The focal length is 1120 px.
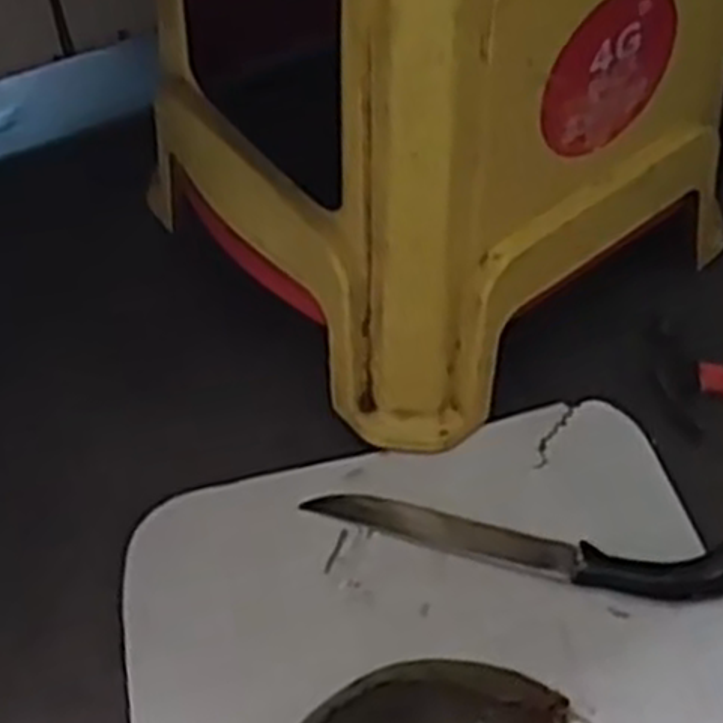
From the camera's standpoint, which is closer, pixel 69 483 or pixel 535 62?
pixel 535 62

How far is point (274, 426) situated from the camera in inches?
35.98

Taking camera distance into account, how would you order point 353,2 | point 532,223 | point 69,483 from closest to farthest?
point 353,2, point 532,223, point 69,483

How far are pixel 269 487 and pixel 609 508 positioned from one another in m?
0.234

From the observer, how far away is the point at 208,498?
0.780 m

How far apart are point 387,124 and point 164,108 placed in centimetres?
24.9

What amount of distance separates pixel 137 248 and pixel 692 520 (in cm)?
50.6

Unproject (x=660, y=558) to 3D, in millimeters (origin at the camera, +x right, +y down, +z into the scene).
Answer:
(201, 130, 766)

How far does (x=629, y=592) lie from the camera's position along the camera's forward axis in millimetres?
747

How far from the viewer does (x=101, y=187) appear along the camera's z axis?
3.206 feet

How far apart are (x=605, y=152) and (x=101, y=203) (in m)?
0.466

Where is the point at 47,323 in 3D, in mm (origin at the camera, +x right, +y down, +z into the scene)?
(-256, -33, 937)

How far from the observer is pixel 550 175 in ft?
2.264

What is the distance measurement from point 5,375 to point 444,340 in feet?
1.228

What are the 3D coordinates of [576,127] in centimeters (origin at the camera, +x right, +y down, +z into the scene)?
(13.3, -14.4, 67.6)

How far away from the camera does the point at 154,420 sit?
3.025 feet

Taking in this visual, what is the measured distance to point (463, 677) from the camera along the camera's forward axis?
71.7 cm

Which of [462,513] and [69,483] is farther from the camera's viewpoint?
[69,483]

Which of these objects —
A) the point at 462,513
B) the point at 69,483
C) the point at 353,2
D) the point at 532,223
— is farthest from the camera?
the point at 69,483

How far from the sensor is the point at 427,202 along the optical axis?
0.647m

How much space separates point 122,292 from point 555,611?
1.475ft

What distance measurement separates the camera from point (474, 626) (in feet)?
2.455

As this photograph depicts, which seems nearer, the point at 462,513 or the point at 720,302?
the point at 462,513
